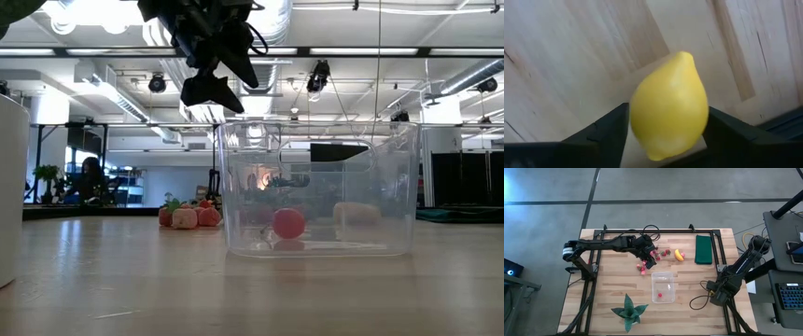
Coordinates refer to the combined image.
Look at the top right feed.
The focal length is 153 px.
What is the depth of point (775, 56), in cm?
10.2
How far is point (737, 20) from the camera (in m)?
0.10
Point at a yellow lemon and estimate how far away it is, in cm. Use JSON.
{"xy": [668, 112], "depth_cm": 7.6}
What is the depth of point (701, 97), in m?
0.08
